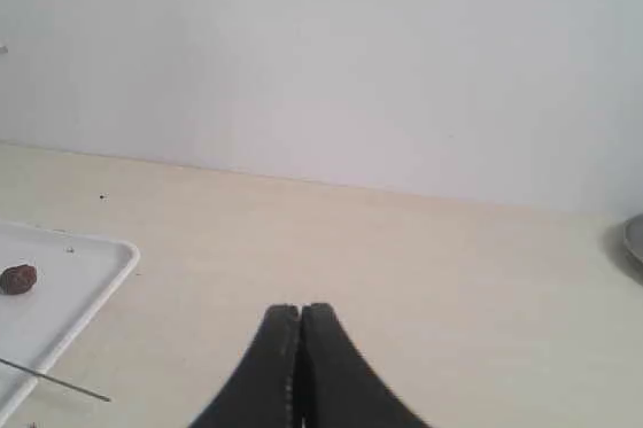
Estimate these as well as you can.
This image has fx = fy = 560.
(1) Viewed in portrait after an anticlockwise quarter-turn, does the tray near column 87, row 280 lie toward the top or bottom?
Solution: bottom
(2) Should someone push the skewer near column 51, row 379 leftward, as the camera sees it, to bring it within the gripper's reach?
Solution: no
